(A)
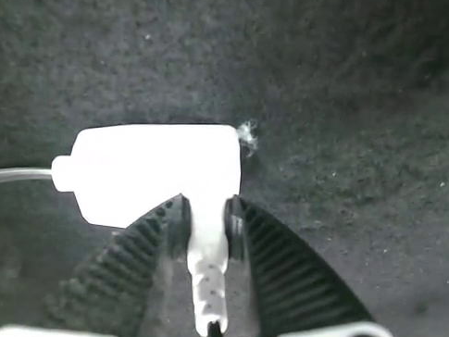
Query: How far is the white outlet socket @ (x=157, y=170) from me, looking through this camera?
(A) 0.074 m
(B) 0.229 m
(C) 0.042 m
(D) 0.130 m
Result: D
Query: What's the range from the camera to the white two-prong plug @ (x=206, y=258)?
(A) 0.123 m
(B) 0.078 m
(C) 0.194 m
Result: A
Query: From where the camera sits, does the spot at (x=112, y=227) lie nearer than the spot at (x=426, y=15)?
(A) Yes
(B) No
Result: B
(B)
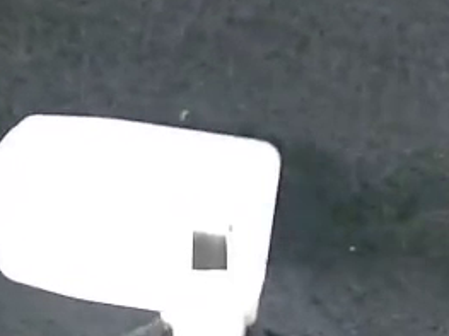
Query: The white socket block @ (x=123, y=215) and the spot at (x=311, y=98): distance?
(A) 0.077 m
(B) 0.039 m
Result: B
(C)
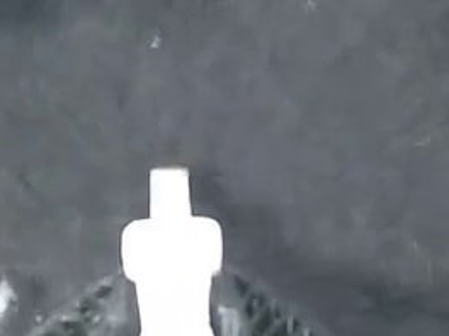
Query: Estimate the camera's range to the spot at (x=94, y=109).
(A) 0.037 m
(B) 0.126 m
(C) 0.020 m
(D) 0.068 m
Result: B
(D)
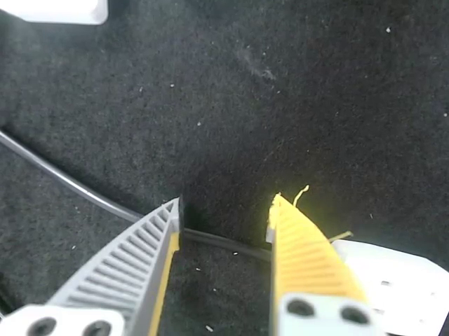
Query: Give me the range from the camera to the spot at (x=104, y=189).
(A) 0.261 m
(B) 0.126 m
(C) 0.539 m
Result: B
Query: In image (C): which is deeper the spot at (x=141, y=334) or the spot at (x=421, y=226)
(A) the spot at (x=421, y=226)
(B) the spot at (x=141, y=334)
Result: A
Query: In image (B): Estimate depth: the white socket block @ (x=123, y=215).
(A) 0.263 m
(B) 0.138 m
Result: B
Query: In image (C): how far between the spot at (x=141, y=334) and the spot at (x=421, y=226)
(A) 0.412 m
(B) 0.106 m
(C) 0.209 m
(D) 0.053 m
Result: D
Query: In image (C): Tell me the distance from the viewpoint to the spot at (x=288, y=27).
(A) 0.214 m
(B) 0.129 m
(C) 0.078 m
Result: B
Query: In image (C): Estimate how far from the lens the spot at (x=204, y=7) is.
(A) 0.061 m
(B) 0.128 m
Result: B
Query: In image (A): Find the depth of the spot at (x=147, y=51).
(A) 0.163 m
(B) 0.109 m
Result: B
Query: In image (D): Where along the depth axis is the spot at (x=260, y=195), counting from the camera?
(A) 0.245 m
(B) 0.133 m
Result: B
